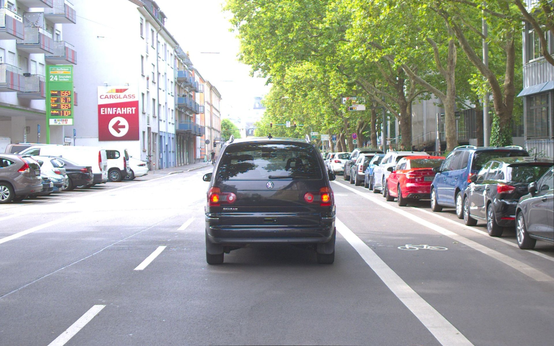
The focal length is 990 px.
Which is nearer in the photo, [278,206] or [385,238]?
[278,206]

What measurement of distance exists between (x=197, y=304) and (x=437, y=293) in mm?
2729

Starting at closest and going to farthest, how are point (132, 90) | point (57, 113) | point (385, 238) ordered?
point (385, 238)
point (57, 113)
point (132, 90)

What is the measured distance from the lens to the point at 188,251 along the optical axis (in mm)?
15339

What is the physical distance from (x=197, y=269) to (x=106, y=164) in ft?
102

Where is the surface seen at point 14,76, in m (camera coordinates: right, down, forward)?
(-13.24, -4.68, 50.22)

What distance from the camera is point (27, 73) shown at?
52.0m

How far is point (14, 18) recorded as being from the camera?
50.2 meters

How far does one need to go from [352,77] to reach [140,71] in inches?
616

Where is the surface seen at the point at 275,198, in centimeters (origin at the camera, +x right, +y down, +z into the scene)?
(1, 35, 1223)

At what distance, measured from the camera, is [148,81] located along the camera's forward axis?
7336 centimetres

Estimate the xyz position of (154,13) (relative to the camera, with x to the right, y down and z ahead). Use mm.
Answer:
(-9394, -12134, 77111)

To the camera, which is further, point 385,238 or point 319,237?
point 385,238

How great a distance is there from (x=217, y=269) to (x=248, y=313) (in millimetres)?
3394

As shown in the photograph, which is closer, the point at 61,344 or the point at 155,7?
the point at 61,344

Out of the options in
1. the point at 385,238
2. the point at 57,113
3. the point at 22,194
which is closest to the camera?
the point at 385,238

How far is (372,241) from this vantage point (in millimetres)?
16986

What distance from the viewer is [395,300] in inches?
421

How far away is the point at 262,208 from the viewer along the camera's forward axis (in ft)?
40.5

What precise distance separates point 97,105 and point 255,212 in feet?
206

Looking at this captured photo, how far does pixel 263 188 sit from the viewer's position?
485 inches

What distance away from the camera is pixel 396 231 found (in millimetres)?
18896

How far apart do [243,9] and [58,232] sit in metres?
30.4
